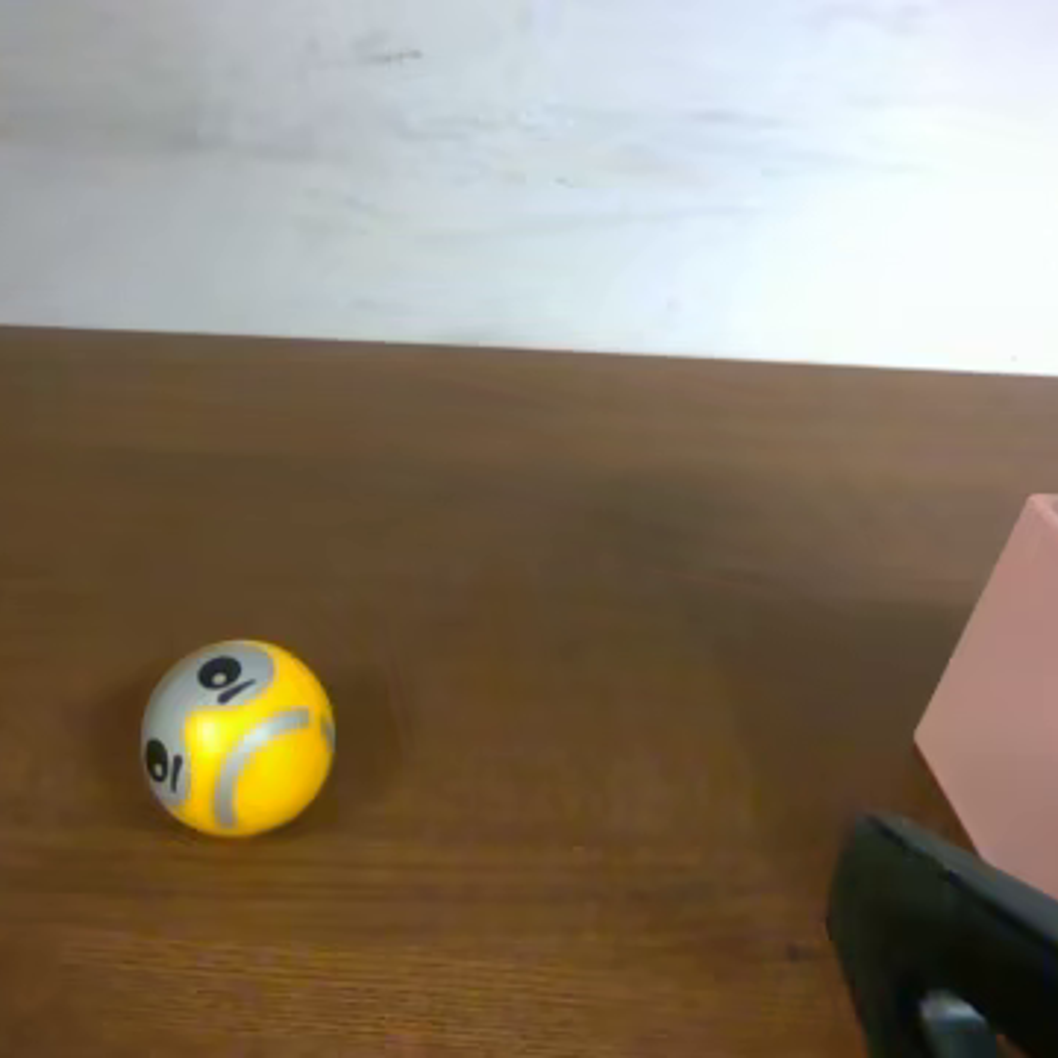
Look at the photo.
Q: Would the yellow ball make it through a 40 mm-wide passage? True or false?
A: false
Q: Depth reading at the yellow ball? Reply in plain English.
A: The distance between the camera and the yellow ball comes out to 268 mm.
